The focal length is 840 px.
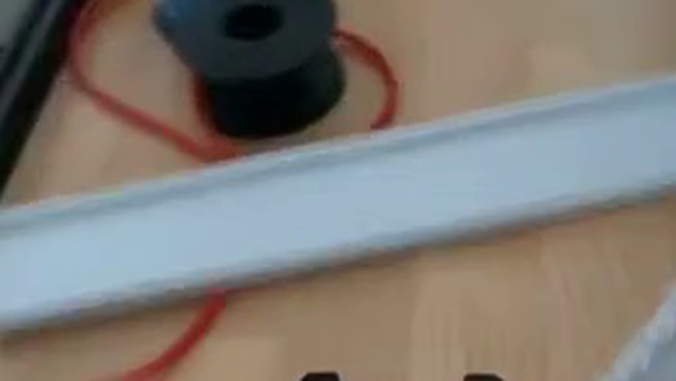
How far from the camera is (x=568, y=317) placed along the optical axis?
0.267m

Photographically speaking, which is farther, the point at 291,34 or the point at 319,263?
the point at 291,34

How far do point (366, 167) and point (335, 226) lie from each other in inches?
1.21

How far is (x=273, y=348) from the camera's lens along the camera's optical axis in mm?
273

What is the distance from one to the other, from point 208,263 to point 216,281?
0.034 feet

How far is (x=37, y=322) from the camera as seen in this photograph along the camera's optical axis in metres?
0.290

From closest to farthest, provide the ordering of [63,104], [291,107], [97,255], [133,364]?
[133,364] < [97,255] < [291,107] < [63,104]

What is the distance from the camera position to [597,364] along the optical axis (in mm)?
255

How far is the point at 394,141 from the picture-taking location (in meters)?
0.323

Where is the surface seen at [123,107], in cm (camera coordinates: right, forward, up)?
(-9.2, 36.3, 3.5)

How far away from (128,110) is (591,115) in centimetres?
19.1

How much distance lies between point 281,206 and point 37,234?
0.304ft

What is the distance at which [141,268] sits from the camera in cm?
29.8

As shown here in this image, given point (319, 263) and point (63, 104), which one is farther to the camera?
point (63, 104)

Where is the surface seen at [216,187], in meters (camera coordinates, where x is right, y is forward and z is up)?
(-0.046, 0.322, 0.001)

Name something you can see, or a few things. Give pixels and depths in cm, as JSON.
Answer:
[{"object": "white lid strip", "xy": [485, 180], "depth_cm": 31.0}]

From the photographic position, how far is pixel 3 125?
347mm

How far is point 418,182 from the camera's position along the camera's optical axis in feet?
1.024
